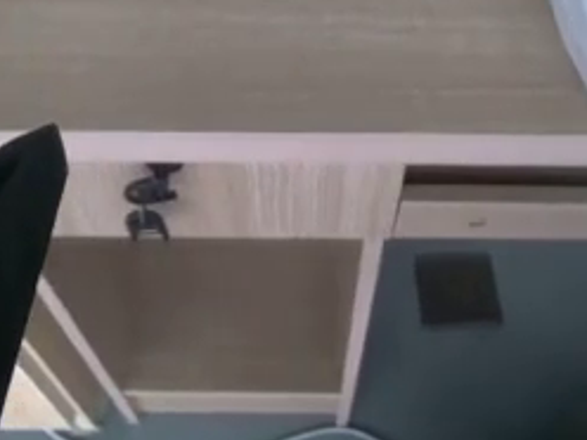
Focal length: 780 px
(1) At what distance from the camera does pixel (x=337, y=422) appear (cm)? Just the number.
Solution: 103.8
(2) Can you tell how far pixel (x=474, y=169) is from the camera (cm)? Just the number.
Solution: 51.2
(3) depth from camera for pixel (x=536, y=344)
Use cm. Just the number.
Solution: 111.3
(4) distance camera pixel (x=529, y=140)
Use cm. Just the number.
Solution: 42.0
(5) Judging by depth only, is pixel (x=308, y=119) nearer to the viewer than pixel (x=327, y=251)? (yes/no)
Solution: Yes.
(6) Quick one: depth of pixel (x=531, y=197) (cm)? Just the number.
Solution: 50.9
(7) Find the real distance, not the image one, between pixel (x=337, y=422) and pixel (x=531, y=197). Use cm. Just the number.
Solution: 60.5
